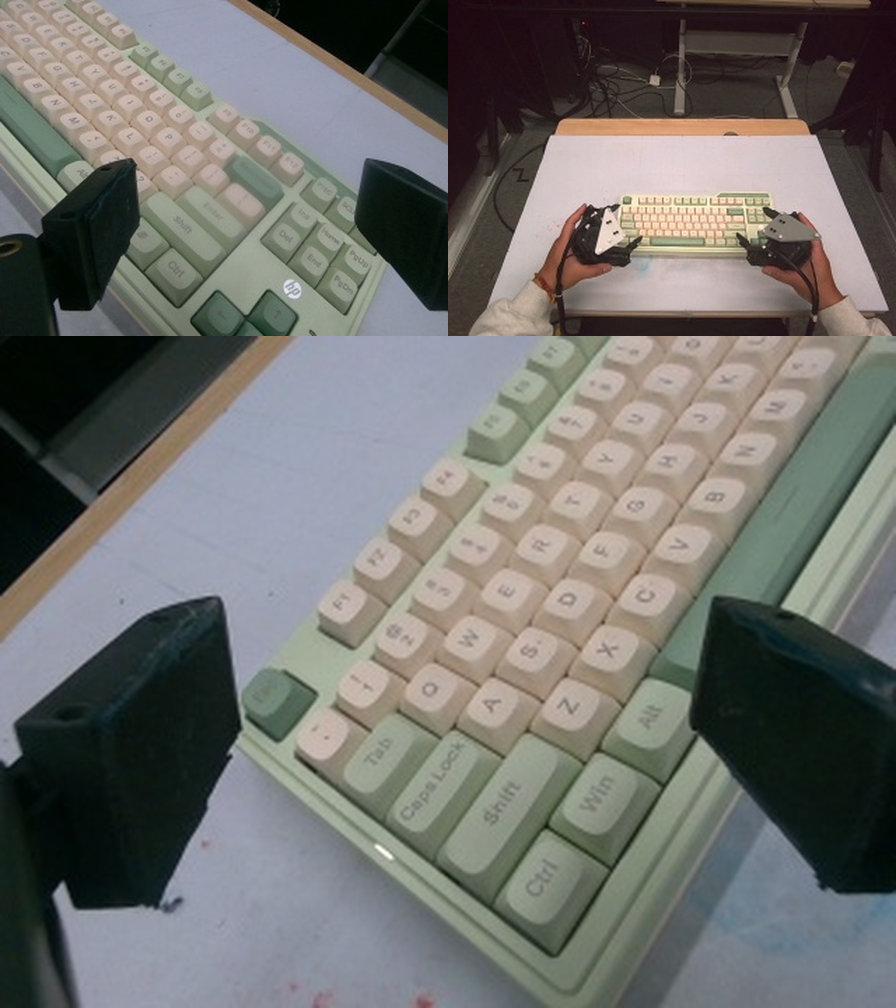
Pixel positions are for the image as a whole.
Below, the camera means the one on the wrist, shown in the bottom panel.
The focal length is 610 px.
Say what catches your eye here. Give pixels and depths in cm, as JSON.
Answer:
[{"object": "keyboard", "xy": [570, 546], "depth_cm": 18.5}]

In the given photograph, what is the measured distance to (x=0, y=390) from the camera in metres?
1.29

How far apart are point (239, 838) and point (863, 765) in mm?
191

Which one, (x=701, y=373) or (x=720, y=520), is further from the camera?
(x=701, y=373)

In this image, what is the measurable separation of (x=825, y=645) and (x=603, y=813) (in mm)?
69

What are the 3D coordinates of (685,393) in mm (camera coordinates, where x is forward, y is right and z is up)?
(200, 78, 91)

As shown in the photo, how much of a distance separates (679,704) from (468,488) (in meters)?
0.10

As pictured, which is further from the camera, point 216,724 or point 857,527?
point 857,527

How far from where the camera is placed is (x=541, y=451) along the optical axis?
0.20 m

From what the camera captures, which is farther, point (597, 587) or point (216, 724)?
point (597, 587)

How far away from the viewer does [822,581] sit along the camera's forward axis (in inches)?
6.23

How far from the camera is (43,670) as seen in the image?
1.042 feet

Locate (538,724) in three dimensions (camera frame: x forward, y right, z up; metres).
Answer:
(0.160, 0.024, -0.014)

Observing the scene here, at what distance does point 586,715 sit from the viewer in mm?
153

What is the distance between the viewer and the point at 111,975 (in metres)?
0.20

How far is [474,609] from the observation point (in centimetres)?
18.7

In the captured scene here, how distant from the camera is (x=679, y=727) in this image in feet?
0.47

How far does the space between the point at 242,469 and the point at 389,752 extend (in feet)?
0.82
